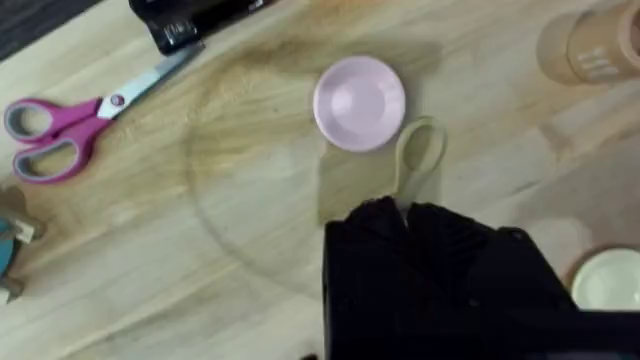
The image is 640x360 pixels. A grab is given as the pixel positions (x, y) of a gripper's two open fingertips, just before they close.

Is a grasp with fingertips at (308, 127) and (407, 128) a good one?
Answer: Yes

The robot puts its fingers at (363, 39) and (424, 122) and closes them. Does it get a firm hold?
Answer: No

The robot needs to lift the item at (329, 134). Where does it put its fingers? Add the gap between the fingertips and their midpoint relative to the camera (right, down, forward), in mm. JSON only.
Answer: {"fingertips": [[326, 64], [390, 144]], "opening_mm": 90, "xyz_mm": [37, -69, 322]}

